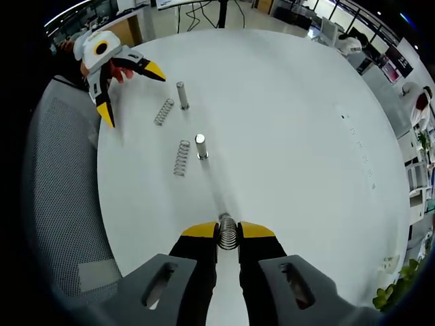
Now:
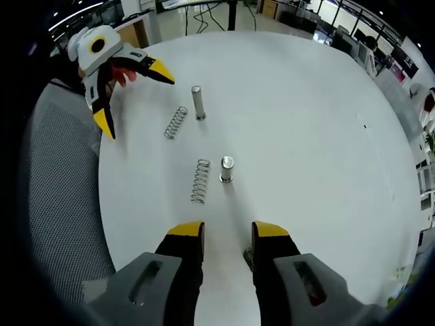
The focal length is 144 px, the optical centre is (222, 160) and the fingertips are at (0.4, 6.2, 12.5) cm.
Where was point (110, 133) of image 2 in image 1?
[111, 122]
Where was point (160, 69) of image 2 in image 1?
[153, 69]
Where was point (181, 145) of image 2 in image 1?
[168, 130]
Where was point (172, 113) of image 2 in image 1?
[161, 104]
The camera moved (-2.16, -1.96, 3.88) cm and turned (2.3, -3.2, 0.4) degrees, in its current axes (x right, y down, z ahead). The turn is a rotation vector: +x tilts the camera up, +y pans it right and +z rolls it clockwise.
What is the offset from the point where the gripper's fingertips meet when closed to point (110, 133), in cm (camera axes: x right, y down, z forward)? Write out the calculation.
In image 1: (111, 122)
Lens distortion: too large to triangulate
Estimated depth ≈ 14.4 cm
Right of the camera ≈ -14.8 cm
Down from the camera ≈ -3.6 cm
Offset = (right, down, depth) - fingertips = (-14.8, -3.6, 14.4) - (0.4, 6.2, 12.5) = (-15.2, -9.8, 1.9) cm
Between the fingers? no
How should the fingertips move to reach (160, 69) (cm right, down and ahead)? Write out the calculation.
In image 1: (153, 69)
Lens distortion: too large to triangulate
Estimated depth ≈ 16.2 cm
Right of the camera ≈ -9.0 cm
Down from the camera ≈ -13.1 cm
Offset = (right, down, depth) - fingertips = (-9.0, -13.1, 16.2) - (0.4, 6.2, 12.5) = (-9.4, -19.3, 3.7) cm
Between the fingers? no
